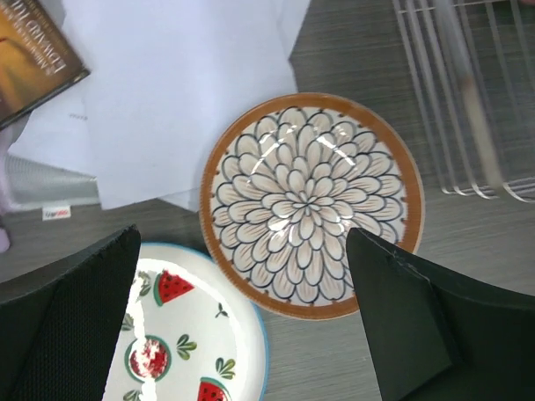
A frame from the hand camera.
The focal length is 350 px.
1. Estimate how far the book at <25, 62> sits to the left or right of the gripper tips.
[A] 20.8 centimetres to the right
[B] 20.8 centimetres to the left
[B]
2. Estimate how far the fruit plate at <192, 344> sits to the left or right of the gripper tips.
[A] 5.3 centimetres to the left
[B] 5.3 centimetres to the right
[A]
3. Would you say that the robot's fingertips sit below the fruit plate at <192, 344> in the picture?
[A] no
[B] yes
[A]
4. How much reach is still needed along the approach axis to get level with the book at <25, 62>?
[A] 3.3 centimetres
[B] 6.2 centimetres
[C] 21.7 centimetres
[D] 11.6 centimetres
[C]
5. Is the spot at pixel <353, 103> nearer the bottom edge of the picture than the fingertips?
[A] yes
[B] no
[B]
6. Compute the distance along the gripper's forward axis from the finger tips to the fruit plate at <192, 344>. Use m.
0.012 metres
